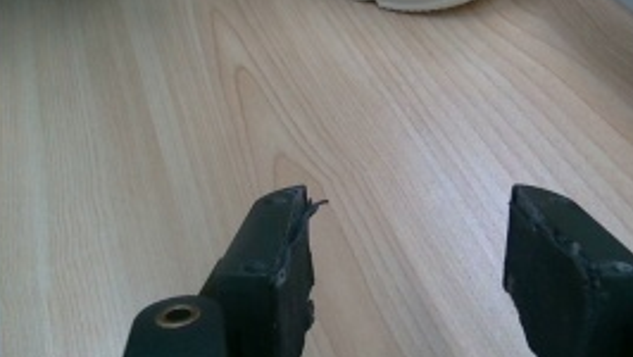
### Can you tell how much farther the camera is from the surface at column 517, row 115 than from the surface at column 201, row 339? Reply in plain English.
With the surface at column 201, row 339 set to zero depth, the surface at column 517, row 115 sits at 13.4 cm.

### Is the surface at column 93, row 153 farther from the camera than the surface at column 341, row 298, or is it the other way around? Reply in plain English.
Between the surface at column 93, row 153 and the surface at column 341, row 298, the one lying at greater depth is the surface at column 93, row 153.

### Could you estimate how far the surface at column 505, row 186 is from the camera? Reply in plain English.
The surface at column 505, row 186 appears at a camera distance of 18.4 cm.

